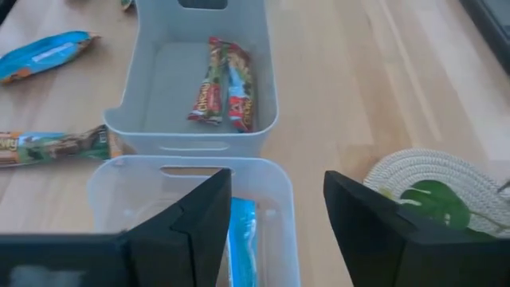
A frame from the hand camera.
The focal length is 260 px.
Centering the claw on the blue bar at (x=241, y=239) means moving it 22 mm to the left and 96 mm down.
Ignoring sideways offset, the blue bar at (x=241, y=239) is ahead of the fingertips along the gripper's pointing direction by 79 mm.
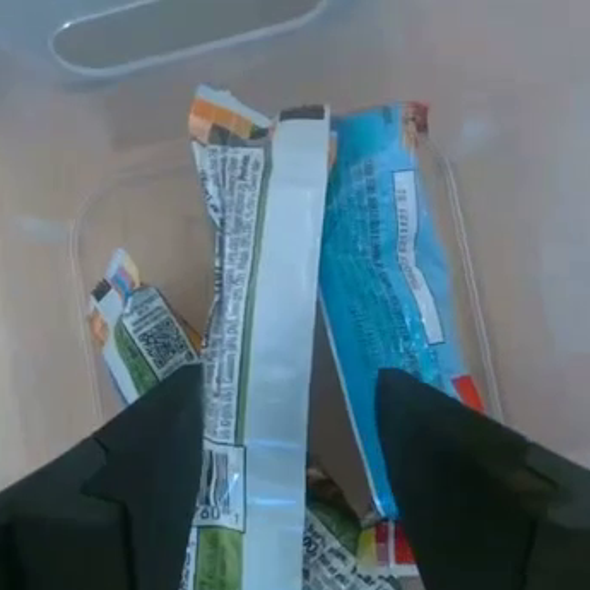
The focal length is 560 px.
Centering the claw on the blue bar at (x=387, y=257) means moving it 22 mm to the right and 22 mm up.
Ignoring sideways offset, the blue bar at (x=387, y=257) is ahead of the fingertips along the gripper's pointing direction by 27 mm.
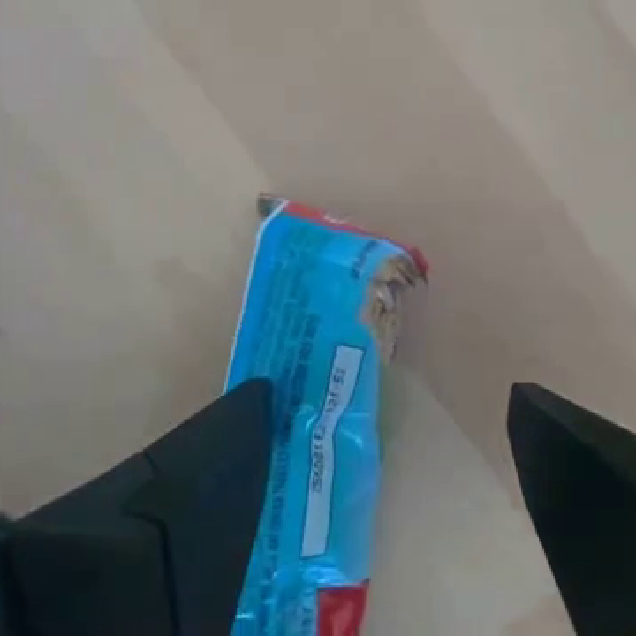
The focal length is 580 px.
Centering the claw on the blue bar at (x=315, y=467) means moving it 15 mm to the left and 6 mm down.
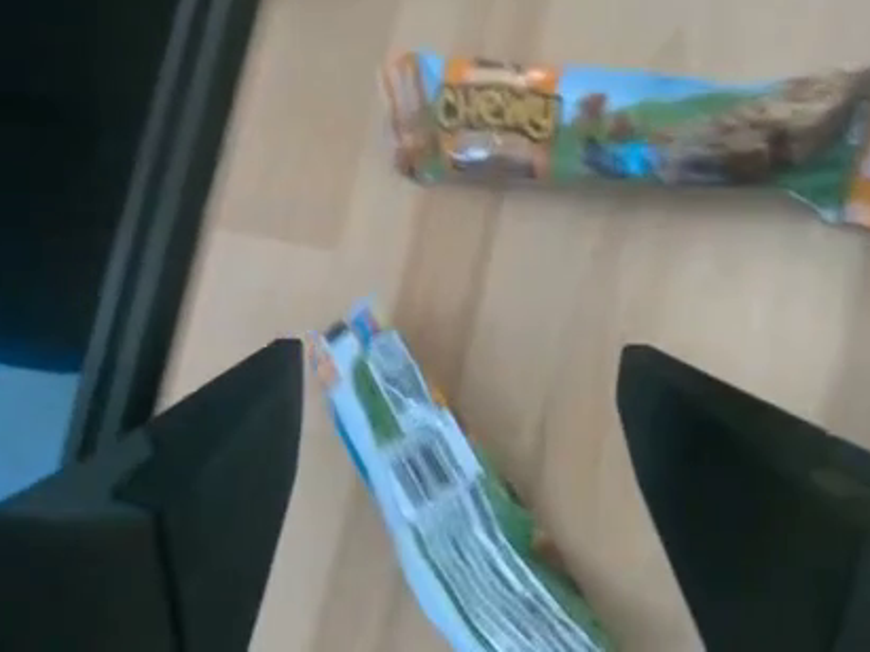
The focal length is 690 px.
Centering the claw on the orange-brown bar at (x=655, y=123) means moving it 50 mm to the right and 31 mm up.
